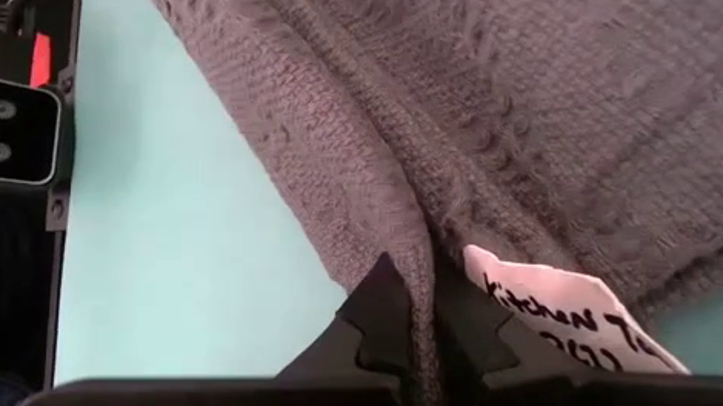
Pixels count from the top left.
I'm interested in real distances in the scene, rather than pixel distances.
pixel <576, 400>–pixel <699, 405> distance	1.0 cm
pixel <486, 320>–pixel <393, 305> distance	1.4 cm
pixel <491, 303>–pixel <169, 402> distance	5.7 cm
